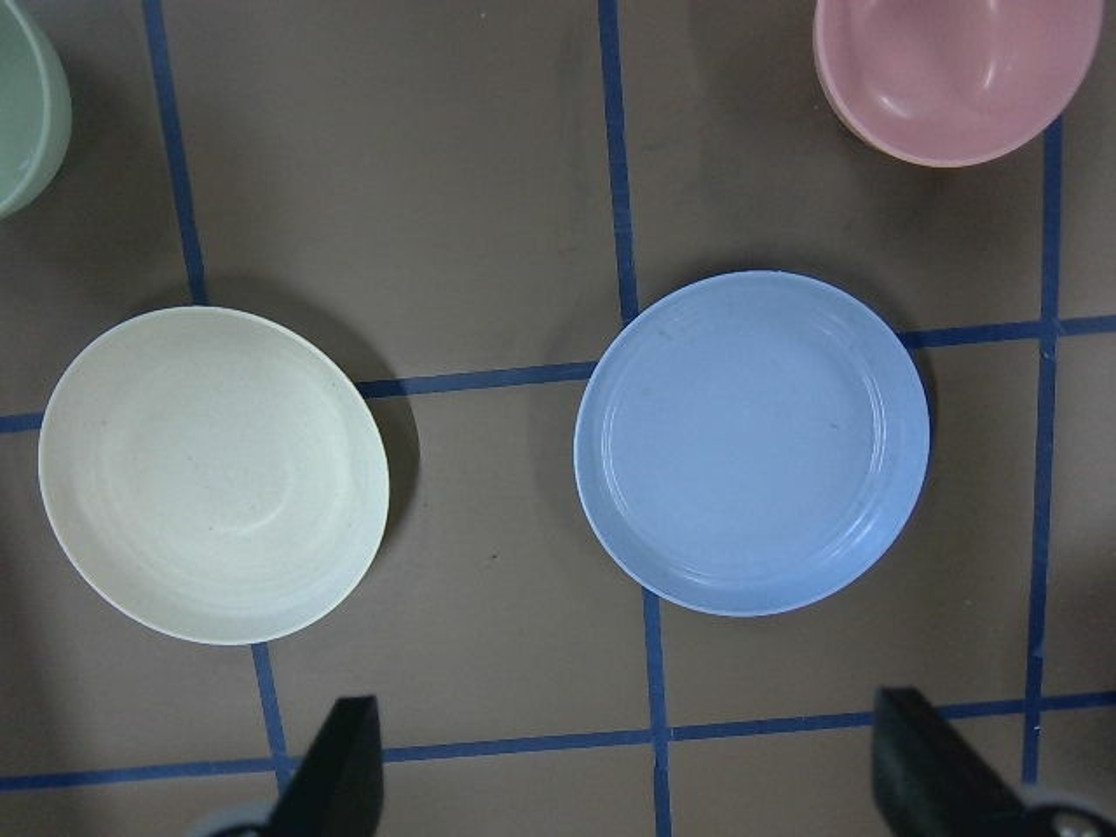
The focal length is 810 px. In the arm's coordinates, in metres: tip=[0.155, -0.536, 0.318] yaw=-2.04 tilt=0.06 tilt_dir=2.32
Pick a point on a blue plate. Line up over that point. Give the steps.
Blue plate: pixel (754, 435)
Spot straight below the gripper: (595, 440)
Offset right in the image ≈ 0.095 m
Offset up in the image ≈ 0.001 m
Image right, in the arm's axes = (cos(yaw), sin(yaw)) = (cos(-2.04), sin(-2.04)) = (-0.452, -0.892)
Image up, in the arm's axes = (-sin(yaw), cos(yaw)) = (0.892, -0.452)
Move = offset right × image right + offset up × image up = 0.095 × (-0.452, -0.892) + 0.001 × (0.892, -0.452) = (-0.042, -0.085) m
Target = tip + move = (0.155, -0.536) + (-0.042, -0.085) = (0.113, -0.621) m
Length of the move = √((-0.042)² + (-0.085)²) = 0.095 m
Lined up to begin with (within 0.02 m)? 0.095 ≥ 0.02, so no
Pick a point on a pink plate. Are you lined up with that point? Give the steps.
Pink plate: pixel (944, 82)
Spot straight below the gripper: (595, 440)
Offset right in the image ≈ 0.190 m
Offset up in the image ≈ 0.195 m
Image right, in the arm's axes = (cos(yaw), sin(yaw)) = (cos(-2.04), sin(-2.04)) = (-0.452, -0.892)
Image up, in the arm's axes = (-sin(yaw), cos(yaw)) = (0.892, -0.452)
Move = offset right × image right + offset up × image up = 0.190 × (-0.452, -0.892) + 0.195 × (0.892, -0.452) = (0.088, -0.258) m
Target = tip + move = (0.155, -0.536) + (0.088, -0.258) = (0.243, -0.794) m
Length of the move = √(0.088² + (-0.258)²) = 0.273 m
Lined up (within 0.02 m)? 0.273 ≥ 0.02, so no
